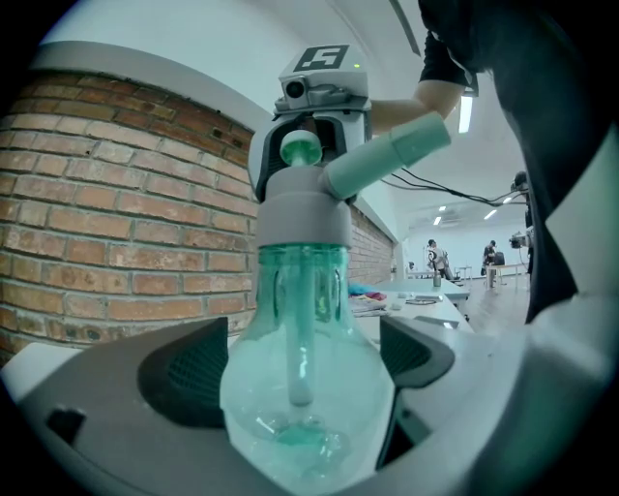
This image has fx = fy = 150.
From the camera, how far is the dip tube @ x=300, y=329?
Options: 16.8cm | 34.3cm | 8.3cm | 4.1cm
8.3cm
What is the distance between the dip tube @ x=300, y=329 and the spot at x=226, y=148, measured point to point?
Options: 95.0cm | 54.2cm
54.2cm
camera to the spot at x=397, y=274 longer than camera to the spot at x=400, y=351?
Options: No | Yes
Yes
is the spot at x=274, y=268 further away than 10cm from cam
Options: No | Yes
No
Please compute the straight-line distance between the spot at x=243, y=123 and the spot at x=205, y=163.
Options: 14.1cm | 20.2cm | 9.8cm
20.2cm
